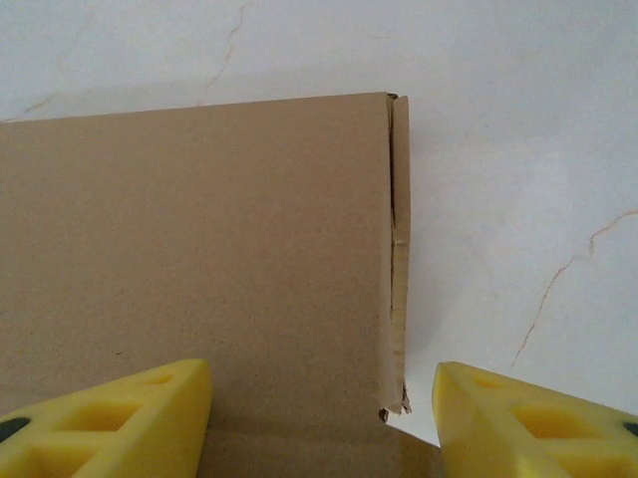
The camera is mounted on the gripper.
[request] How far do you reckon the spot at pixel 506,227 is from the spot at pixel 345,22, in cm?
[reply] Somewhere around 16.5 cm.
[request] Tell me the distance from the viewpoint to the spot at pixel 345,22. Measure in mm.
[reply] 253 mm from the camera.
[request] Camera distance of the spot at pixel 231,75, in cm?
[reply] The depth is 26.7 cm.
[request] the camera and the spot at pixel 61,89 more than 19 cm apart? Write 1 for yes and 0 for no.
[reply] 1
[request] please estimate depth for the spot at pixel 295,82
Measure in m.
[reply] Depth: 0.258 m.
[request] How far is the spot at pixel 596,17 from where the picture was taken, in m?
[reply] 0.223 m.
